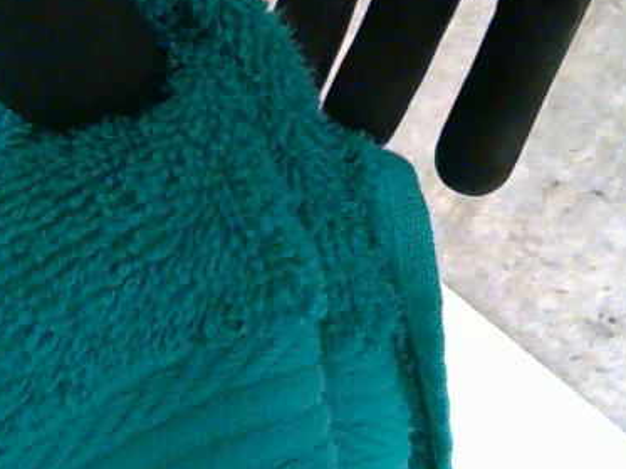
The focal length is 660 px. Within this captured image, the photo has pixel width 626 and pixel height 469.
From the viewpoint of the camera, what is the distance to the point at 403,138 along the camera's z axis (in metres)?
0.73

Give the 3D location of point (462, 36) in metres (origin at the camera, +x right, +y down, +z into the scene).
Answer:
(0.156, -0.208, 0.688)

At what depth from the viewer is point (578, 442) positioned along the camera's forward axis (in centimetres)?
58.3

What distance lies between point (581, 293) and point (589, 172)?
116 mm

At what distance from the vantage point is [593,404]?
2.179ft

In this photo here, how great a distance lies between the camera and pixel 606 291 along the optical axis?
2.117 feet

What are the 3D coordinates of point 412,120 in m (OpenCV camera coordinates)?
(0.108, -0.125, 0.724)

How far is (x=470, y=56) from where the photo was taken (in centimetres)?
68.7

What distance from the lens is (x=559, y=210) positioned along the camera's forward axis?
657mm

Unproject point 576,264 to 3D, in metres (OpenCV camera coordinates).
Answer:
(0.251, 0.027, 0.656)

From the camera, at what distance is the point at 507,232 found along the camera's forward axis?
2.245 ft

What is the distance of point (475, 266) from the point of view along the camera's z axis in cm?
70.4

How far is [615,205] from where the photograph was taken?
633 millimetres

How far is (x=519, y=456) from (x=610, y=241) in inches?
9.22
